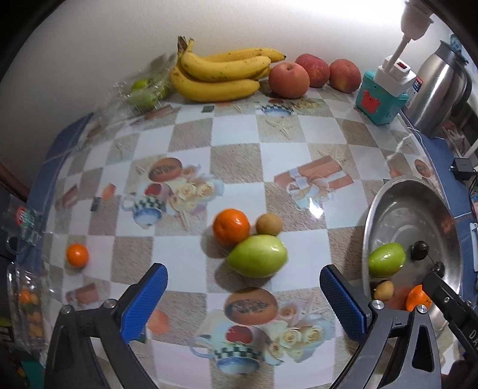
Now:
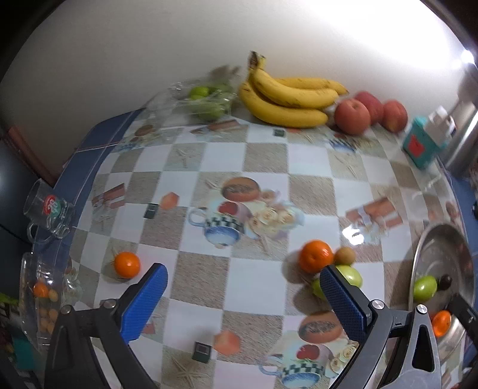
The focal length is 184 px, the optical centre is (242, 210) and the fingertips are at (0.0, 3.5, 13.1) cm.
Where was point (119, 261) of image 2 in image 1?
[70, 252]
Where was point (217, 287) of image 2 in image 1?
[144, 266]
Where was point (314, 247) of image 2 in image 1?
[223, 217]
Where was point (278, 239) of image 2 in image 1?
[197, 213]
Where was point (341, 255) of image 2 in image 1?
[260, 223]
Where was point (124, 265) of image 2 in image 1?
[74, 256]
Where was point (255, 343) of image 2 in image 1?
[182, 322]
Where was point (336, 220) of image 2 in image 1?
[262, 186]
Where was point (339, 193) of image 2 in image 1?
[267, 158]
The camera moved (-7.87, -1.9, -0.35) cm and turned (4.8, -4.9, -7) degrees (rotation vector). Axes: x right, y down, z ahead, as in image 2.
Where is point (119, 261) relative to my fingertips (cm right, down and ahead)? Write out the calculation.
In image 1: (70, 252)
Lens distortion: too large to triangulate
Depth by eye ≈ 18.4 cm
Right of the camera ≈ -15.1 cm
Down from the camera ≈ 6.2 cm
Offset = (right, down, depth) - fingertips = (-15.1, 6.2, 18.4) - (0.0, 3.5, 13.1) = (-15.1, 2.7, 5.3) cm
If I closed now, would that point be between the fingertips? no
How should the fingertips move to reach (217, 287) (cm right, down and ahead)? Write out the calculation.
In image 1: (144, 266)
Lens distortion: too large to triangulate
Depth by eye ≈ 19.5 cm
Right of the camera ≈ -2.8 cm
Down from the camera ≈ 8.7 cm
Offset = (right, down, depth) - fingertips = (-2.8, 8.7, 19.5) - (0.0, 3.5, 13.1) = (-2.8, 5.2, 6.4) cm
If I closed now, would that point be between the fingertips? no
